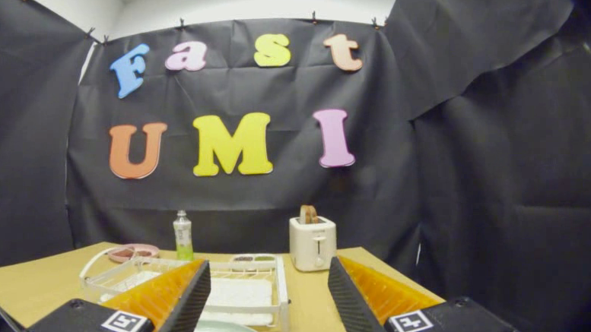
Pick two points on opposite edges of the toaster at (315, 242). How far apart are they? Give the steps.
Real size: about 13.3 cm
Opposite edges: (289, 244), (335, 242)
Size in the image = sqrt((335 - 289)^2 + (244 - 242)^2) = 46 px
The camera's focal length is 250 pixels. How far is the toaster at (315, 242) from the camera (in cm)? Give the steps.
Distance from the camera = focal length * real size / size in the image = 250 * 13.3 / 46 = 72.3 cm
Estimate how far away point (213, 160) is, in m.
1.04
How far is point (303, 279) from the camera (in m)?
0.58
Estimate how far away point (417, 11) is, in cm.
76.4
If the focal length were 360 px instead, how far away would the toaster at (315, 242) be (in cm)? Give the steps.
Distance from the camera = focal length * real size / size in the image = 360 * 13.3 / 46 = 104.1 cm
